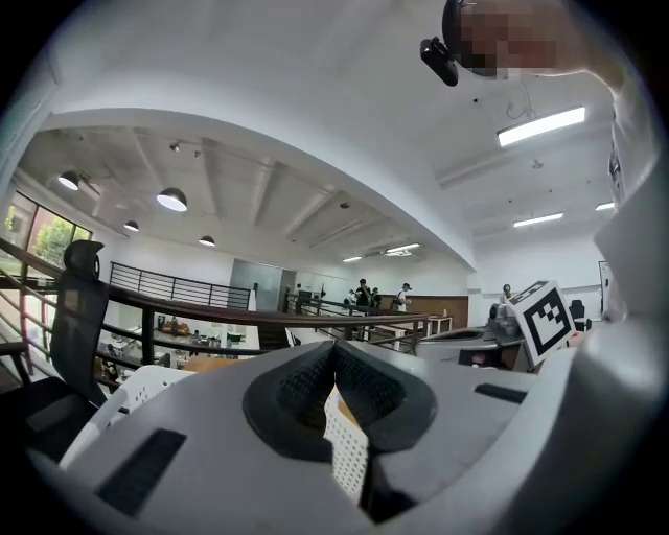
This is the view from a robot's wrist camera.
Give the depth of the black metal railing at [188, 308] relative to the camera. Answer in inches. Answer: 25.2in
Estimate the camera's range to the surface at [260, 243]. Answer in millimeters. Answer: 6481mm
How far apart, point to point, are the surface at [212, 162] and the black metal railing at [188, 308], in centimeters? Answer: 414.9cm
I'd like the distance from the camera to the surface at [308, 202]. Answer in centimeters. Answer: 453.1cm
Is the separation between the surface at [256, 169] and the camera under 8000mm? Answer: Yes
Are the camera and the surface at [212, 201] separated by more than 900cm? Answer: No
